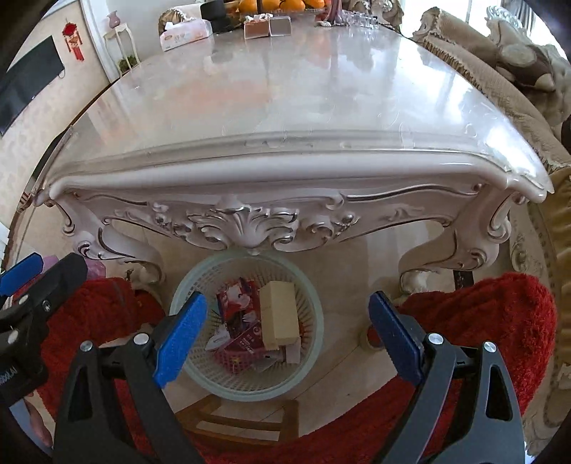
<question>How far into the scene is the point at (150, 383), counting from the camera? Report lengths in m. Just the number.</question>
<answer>0.042</answer>
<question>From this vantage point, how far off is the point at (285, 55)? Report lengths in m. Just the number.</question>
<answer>0.203</answer>
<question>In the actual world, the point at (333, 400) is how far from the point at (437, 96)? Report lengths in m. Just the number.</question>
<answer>0.617</answer>
